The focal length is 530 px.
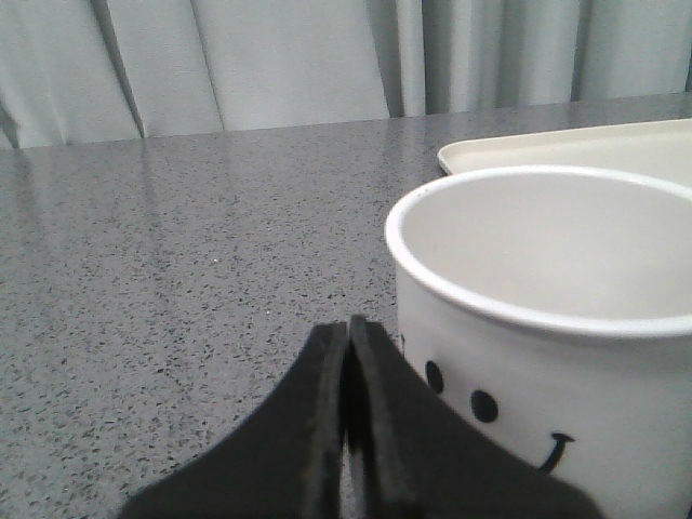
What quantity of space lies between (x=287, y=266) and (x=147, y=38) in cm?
36.3

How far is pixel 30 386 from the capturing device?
0.226m

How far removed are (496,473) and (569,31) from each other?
62.8 centimetres

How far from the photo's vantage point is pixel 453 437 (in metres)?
0.073

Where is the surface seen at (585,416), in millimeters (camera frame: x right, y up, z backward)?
(47, -36, -105)

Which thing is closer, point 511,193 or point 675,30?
point 511,193

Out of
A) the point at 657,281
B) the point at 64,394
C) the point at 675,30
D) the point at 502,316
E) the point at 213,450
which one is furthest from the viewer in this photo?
the point at 675,30

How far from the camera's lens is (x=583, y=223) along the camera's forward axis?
14.9cm

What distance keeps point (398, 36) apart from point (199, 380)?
0.467 meters

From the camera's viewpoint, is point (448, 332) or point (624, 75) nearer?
point (448, 332)

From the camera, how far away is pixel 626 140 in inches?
18.05

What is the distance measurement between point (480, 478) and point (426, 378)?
0.220 feet

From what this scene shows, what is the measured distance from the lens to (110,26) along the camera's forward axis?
21.33 inches

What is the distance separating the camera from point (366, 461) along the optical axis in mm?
85

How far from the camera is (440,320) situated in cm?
11.6

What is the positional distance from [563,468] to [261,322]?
16.9cm

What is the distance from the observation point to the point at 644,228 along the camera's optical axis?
13.8 cm

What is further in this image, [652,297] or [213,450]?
[652,297]

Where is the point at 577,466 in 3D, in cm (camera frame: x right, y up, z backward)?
(4.8, -4.8, -11.0)

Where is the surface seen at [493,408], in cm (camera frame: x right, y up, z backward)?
(3.2, -3.7, -11.5)

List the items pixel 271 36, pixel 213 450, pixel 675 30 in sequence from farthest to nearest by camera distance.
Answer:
pixel 675 30, pixel 271 36, pixel 213 450

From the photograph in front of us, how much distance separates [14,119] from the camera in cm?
57.5

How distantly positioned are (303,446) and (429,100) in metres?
0.594
